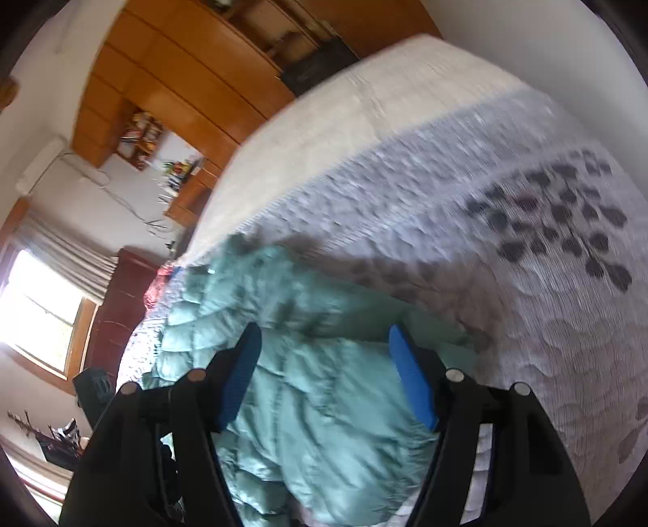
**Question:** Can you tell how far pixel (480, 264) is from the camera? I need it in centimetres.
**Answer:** 18.7cm

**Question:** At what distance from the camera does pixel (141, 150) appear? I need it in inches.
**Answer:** 87.5in

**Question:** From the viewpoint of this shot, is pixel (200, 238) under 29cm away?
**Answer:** nope

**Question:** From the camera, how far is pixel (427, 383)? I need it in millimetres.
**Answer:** 73mm

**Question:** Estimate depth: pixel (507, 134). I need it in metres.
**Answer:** 0.215m

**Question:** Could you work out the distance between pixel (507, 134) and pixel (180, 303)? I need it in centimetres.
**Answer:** 62.3cm

